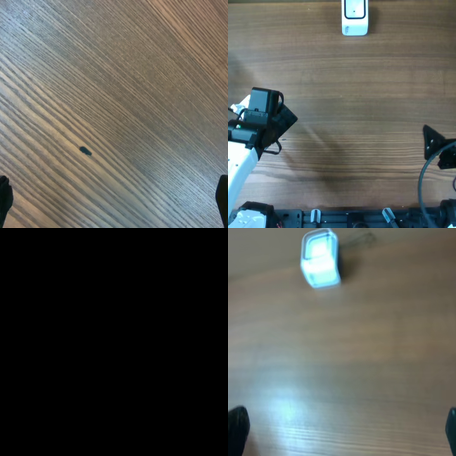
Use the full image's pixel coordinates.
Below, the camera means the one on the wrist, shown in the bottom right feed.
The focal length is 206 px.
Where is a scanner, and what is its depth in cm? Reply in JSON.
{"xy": [320, 259], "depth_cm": 51.9}
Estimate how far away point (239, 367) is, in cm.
47.9
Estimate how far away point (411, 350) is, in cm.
36.2
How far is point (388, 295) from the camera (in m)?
0.459
